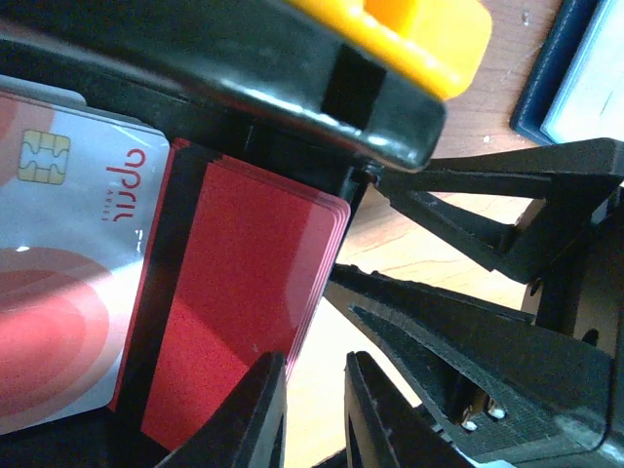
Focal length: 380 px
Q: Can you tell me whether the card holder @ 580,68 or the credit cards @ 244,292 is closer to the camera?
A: The credit cards.
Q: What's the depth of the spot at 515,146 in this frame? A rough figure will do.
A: 213 mm.
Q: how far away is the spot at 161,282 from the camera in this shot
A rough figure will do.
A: 110 mm.
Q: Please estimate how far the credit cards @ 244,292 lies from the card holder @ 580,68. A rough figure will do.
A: 209 mm.
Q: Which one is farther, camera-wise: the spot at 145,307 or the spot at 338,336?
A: The spot at 338,336.
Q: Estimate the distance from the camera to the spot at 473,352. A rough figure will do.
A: 90 mm.
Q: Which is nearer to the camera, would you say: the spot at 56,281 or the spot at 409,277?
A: The spot at 56,281.
